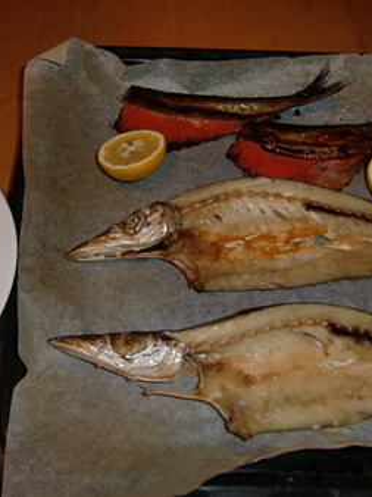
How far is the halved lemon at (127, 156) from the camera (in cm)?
37.1
